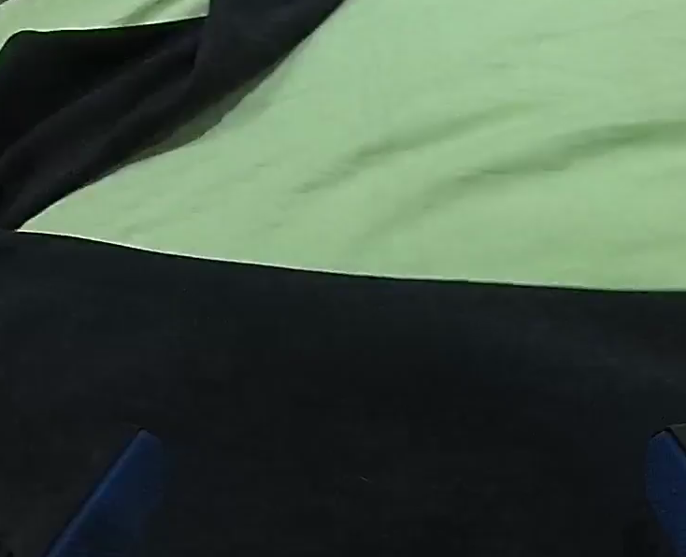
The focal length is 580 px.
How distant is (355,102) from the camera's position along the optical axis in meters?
0.261

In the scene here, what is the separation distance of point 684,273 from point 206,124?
0.765ft

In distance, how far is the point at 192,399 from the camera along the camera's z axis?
19.2 cm

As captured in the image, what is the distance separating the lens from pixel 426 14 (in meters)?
0.289

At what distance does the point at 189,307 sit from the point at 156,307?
0.015 metres

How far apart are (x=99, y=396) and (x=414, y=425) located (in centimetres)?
11.8

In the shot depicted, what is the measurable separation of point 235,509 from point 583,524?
0.340 ft

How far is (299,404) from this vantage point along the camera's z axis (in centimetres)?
18.2

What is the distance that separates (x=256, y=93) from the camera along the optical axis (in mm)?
289

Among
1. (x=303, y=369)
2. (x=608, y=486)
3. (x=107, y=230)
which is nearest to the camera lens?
(x=608, y=486)

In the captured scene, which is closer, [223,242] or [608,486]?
[608,486]

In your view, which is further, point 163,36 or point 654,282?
point 163,36

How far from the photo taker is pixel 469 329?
0.581 ft

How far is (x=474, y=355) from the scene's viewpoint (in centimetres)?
17.2

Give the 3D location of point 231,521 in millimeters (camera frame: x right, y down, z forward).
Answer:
(-36, 75, 166)

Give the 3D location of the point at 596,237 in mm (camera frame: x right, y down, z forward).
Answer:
(89, -14, 189)

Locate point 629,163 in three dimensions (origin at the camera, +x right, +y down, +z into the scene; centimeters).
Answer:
(11.1, -4.5, 20.2)

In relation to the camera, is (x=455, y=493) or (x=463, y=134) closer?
(x=455, y=493)

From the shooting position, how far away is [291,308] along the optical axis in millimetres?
201

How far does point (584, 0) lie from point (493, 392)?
0.748ft

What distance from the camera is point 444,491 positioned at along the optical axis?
0.155 m

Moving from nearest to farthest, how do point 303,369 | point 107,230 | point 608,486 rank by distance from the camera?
point 608,486, point 303,369, point 107,230

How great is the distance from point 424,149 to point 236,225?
0.275 ft
